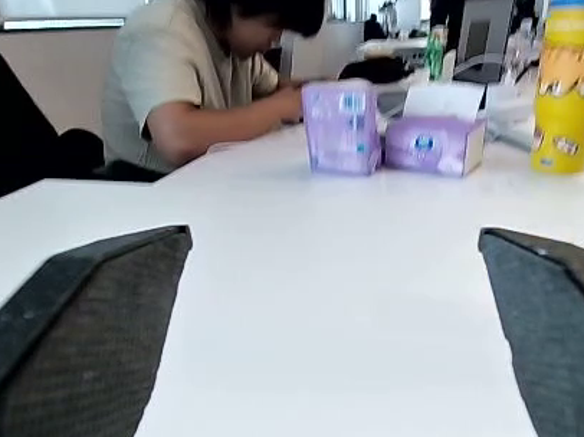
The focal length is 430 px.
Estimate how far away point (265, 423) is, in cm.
23.0
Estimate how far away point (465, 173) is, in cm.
59.5
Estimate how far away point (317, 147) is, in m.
0.620
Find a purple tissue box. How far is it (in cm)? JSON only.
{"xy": [344, 143], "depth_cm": 60.1}
